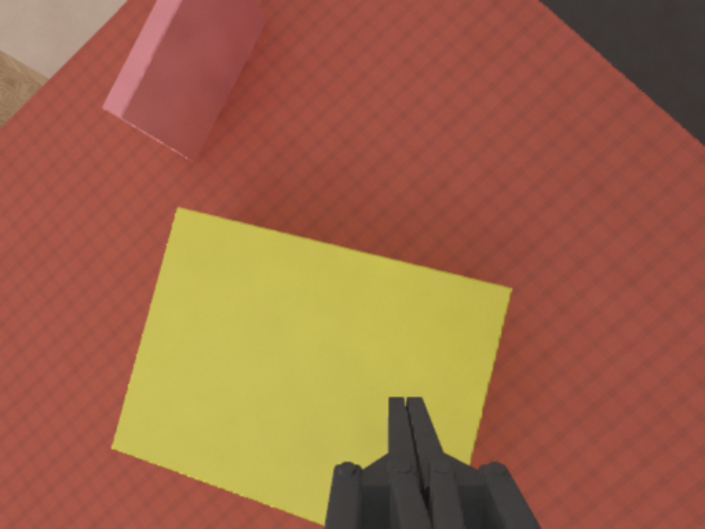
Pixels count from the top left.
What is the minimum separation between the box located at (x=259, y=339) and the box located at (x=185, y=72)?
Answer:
1.9 inches
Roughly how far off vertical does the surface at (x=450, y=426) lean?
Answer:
90°
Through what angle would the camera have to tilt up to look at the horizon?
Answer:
80°
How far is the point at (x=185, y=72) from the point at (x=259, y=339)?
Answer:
6.3 inches
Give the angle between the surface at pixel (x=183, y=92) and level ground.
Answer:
90°
